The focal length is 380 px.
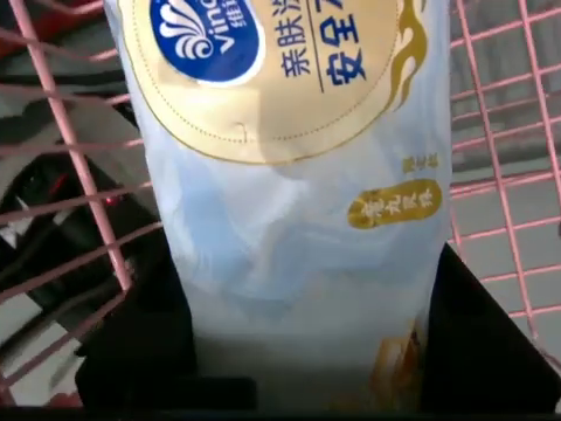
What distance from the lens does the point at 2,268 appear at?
0.701 m

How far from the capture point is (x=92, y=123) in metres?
0.596

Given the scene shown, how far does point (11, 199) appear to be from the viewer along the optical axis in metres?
0.675

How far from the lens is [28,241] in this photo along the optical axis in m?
0.689

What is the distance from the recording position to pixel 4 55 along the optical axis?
2.568 ft

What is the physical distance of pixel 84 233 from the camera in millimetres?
666

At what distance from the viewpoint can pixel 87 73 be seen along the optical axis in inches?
30.97
